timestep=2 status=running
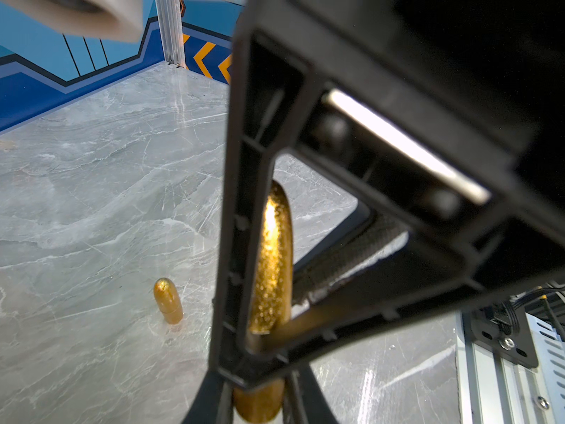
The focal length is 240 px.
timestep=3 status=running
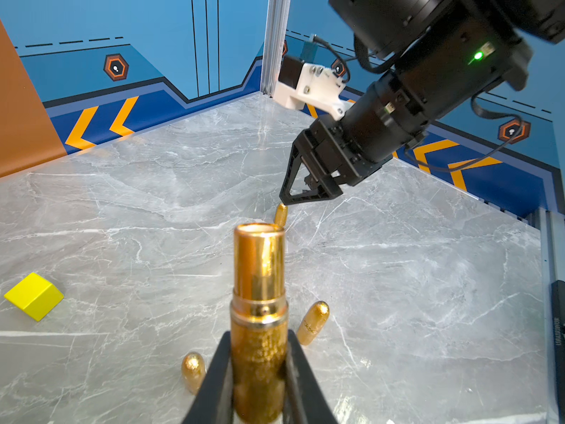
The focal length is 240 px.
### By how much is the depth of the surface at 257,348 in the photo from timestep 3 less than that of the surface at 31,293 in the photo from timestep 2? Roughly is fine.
16 centimeters

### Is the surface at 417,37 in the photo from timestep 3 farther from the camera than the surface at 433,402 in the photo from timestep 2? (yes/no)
No

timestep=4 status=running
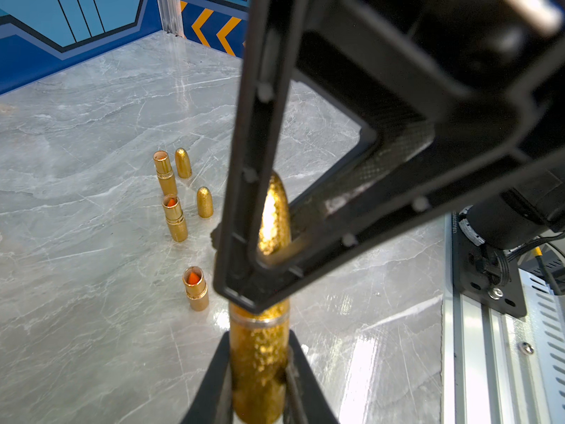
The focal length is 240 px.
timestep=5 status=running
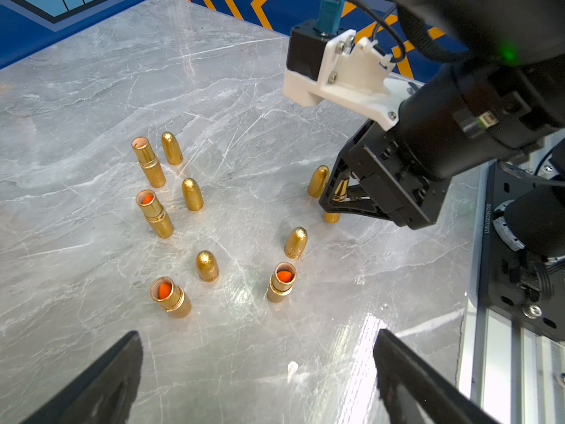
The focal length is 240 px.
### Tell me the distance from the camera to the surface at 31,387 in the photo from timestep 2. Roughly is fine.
19 centimeters

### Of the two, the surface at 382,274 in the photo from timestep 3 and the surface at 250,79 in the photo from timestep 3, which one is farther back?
The surface at 250,79 in the photo from timestep 3

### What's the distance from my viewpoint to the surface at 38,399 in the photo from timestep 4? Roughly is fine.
17 centimeters

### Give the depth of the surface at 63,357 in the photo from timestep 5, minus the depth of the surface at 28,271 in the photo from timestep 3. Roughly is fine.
-8 centimeters

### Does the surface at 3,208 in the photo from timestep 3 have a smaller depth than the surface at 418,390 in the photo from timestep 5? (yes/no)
No

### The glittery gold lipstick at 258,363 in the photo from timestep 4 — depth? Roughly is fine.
7 centimeters

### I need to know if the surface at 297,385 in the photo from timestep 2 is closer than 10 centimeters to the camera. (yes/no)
Yes

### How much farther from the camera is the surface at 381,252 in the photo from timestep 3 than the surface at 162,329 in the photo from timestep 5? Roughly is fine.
18 centimeters

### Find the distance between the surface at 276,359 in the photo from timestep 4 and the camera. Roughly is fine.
7 centimeters

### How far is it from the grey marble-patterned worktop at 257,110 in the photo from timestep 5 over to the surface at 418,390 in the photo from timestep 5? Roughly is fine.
35 centimeters

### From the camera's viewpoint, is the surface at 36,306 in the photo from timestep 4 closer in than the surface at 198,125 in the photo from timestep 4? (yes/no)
Yes

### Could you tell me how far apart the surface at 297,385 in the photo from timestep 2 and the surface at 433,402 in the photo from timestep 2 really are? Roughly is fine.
27 centimeters

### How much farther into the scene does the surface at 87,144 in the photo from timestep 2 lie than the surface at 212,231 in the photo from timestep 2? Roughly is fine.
5 centimeters

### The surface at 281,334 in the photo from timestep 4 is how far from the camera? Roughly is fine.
7 centimeters

